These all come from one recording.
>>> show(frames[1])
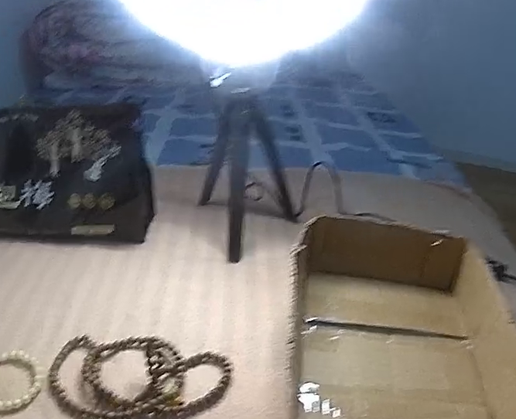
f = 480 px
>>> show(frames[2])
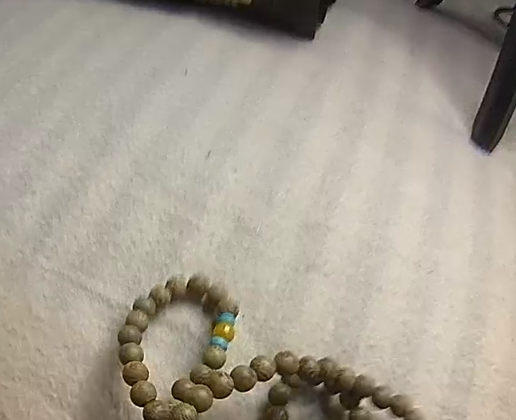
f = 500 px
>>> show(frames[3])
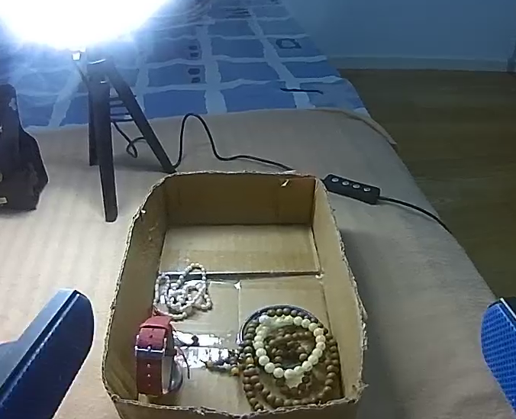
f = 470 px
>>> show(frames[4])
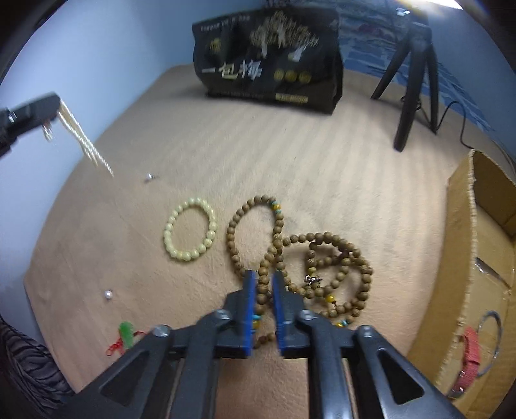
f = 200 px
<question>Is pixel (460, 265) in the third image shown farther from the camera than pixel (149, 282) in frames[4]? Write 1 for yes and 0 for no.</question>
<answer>1</answer>
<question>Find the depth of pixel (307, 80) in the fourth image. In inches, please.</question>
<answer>Approximately 7.7in.</answer>
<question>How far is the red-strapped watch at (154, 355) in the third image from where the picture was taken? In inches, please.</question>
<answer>Approximately 11.9in.</answer>
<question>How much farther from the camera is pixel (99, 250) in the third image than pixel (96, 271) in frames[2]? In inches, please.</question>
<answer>12.8in.</answer>
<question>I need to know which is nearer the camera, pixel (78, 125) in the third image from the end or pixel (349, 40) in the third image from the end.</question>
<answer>Pixel (78, 125) in the third image from the end.</answer>
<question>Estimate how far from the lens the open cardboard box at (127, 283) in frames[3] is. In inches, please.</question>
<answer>Approximately 14.4in.</answer>
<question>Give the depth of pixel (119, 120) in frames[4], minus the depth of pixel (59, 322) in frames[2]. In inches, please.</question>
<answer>8.4in.</answer>
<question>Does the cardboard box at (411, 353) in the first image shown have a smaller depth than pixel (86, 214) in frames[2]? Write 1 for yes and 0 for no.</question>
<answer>0</answer>
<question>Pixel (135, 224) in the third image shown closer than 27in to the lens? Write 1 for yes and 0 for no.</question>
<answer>1</answer>
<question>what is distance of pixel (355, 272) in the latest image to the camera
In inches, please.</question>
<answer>Approximately 5.4in.</answer>
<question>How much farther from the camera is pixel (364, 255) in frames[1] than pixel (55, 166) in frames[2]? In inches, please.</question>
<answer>11.1in.</answer>
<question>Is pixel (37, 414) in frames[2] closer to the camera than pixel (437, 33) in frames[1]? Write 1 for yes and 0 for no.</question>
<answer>1</answer>
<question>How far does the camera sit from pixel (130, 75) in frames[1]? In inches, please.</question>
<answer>Approximately 47.6in.</answer>
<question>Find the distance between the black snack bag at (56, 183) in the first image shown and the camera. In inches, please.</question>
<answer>Approximately 19.4in.</answer>
